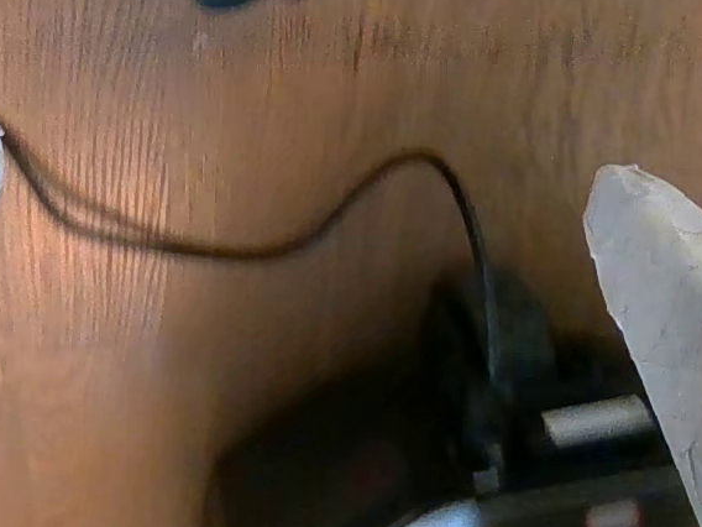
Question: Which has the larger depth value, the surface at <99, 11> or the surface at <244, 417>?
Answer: The surface at <244, 417> is deeper.

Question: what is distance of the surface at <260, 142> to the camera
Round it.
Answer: Around 0.60 m.

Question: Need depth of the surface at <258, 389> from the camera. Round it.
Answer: That's 0.72 m.

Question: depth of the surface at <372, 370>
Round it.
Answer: I'd estimate 0.74 m.

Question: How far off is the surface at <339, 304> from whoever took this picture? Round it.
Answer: It's 0.71 m away.

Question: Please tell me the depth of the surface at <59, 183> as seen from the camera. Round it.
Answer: Its depth is about 0.57 m.

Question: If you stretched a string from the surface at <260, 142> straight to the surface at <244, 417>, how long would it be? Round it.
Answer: Looks like 0.27 m.

